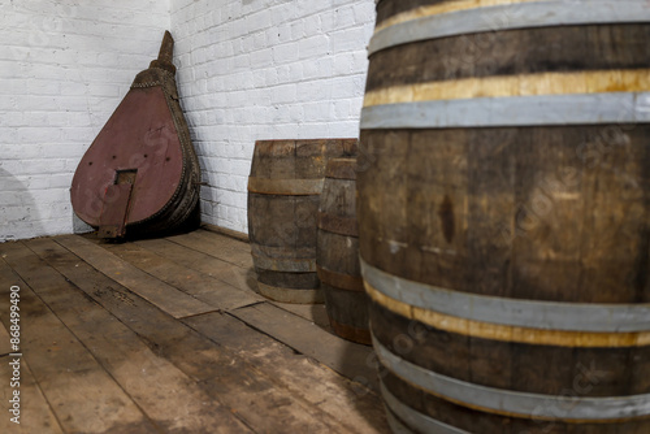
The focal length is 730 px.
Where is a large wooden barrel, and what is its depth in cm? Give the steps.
Pixel: (341, 254)
Edge pixels: (334, 159), (347, 338)
Apparent size = √((347 − 334)² + (338 − 159)²) = 179 px
Physical size ≈ 74.0 cm
Distance from the camera = focal length × physical size / apparent size = 730 × 74.0 / 179 = 301.8 cm
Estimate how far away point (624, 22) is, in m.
1.894
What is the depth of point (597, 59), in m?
1.893
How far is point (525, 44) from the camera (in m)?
1.924
